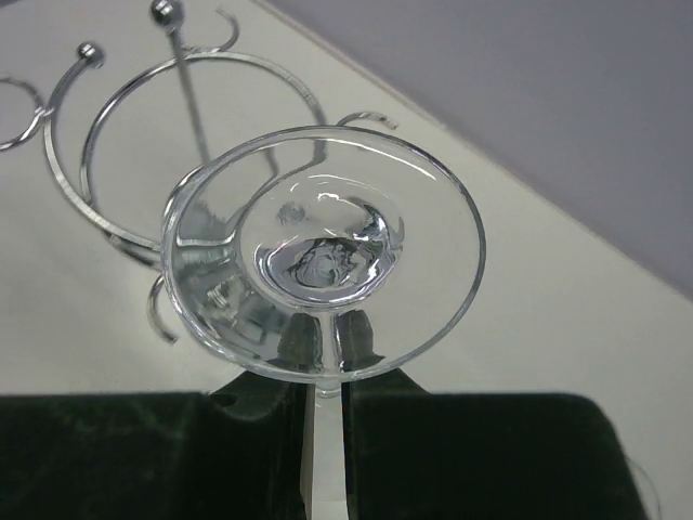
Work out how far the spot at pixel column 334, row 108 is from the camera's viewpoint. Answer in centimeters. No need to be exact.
58 cm.
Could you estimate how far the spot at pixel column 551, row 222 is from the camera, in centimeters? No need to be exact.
55 cm.
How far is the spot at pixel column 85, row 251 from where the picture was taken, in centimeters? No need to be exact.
44 cm.
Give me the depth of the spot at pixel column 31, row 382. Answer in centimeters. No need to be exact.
38 cm.
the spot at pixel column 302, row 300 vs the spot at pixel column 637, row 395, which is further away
The spot at pixel column 637, row 395.
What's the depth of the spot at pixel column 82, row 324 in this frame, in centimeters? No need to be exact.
41 cm.
